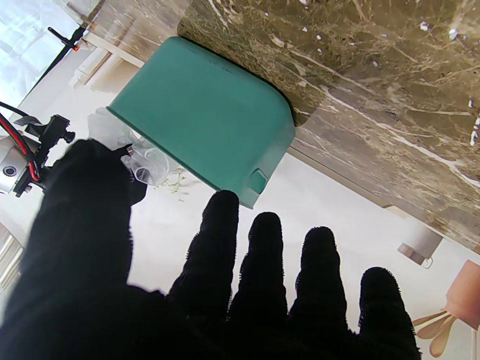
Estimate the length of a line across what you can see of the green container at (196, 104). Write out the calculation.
Actual size ≈ 14.4 cm
Opposite edges: (177, 161), (242, 69)
Size in the image = √((242 − 177)² + (161 − 69)²) = 113 px
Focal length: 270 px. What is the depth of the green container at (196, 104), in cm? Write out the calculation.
Distance = focal length × actual size ÷ size in the image = 270 × 14.4 ÷ 113 = 34.4 cm
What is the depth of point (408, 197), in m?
0.399
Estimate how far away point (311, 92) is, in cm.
30.1
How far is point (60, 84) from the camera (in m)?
0.979
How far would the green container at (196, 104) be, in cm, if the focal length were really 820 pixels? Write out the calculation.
Distance = focal length × actual size ÷ size in the image = 820 × 14.4 ÷ 113 = 104.5 cm
